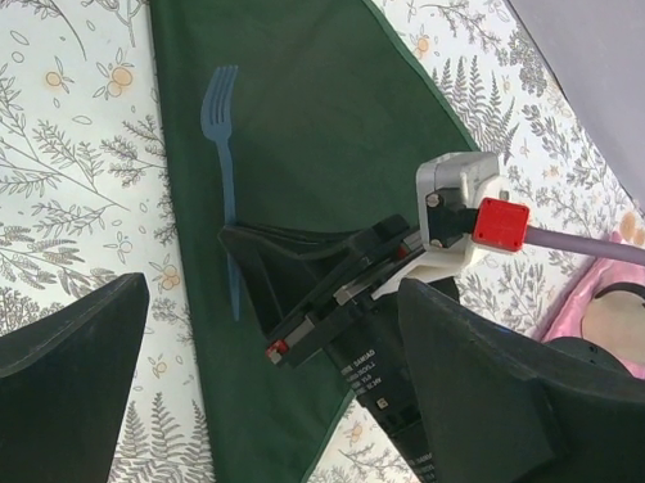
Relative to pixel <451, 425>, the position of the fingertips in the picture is higher.
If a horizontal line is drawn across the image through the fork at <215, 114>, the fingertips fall below it.
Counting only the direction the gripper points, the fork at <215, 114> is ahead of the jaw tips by 21.2 cm.
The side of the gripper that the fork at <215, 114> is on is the left.
